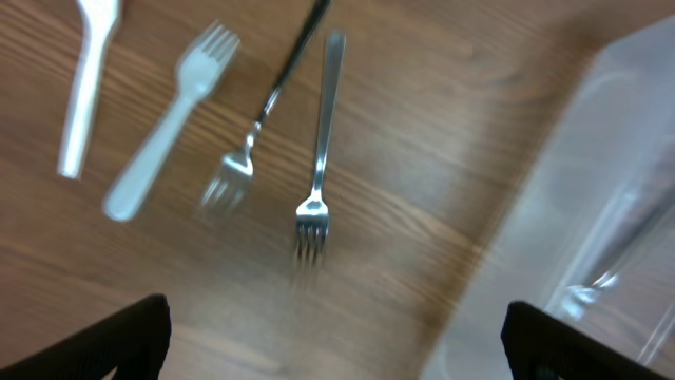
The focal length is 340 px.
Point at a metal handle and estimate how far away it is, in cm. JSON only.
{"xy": [335, 42], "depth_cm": 24.4}
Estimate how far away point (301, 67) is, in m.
0.245
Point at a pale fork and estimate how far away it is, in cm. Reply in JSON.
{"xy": [85, 90], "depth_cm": 24.0}
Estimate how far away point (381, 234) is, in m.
0.262
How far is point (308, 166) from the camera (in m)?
0.254
